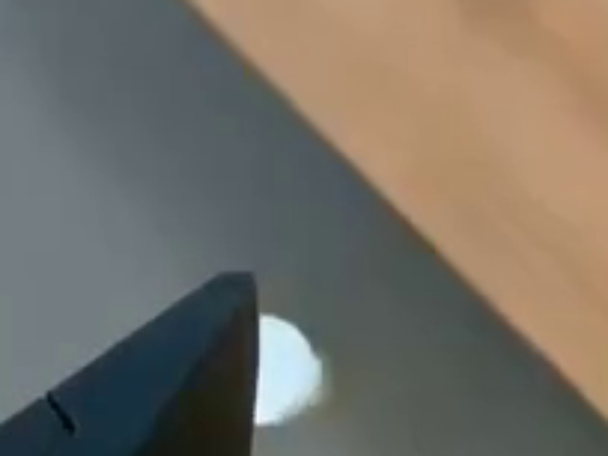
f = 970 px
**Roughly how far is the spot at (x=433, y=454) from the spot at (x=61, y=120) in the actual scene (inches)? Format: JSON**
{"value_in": 6.4}

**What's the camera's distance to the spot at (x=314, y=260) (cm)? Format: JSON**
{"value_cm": 30.5}

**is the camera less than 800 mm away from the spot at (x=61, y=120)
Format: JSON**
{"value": true}

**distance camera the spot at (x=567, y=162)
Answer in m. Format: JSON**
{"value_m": 0.254}

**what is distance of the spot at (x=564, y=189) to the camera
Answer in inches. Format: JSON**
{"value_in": 10.0}

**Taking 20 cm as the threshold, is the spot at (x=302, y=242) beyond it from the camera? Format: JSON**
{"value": true}

